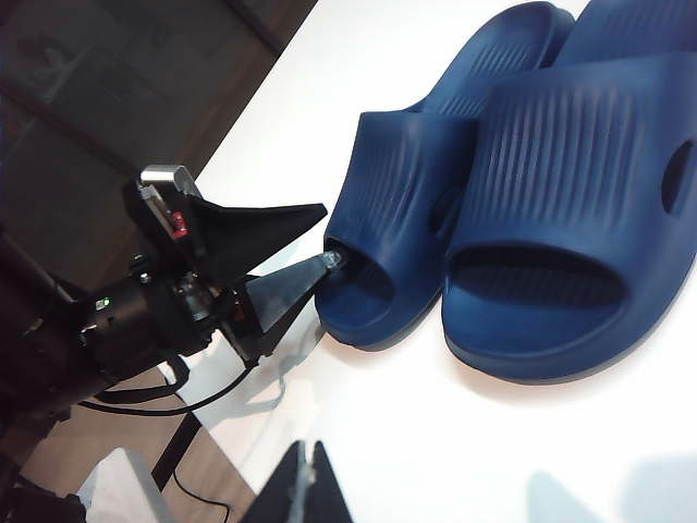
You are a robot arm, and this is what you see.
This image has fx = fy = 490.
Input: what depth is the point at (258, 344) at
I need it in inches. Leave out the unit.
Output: 13
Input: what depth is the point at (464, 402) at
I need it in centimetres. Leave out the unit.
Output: 26
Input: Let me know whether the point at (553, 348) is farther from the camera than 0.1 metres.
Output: Yes
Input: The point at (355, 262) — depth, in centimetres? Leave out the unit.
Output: 36
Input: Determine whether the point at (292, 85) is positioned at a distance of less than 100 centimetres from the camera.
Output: Yes
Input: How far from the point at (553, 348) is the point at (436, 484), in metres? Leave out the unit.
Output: 0.09
